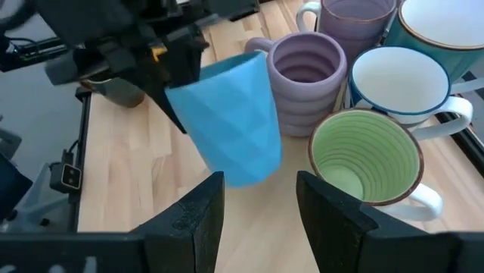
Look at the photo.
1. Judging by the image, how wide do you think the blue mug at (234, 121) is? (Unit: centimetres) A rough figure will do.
8 centimetres
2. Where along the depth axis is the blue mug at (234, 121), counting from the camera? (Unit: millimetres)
192 millimetres
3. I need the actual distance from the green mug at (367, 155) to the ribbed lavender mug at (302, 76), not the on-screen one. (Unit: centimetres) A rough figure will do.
12 centimetres
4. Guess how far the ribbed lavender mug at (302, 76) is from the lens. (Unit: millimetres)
310 millimetres
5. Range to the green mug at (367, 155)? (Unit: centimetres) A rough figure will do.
25 centimetres
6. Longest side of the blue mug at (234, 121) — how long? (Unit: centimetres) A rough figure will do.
12 centimetres
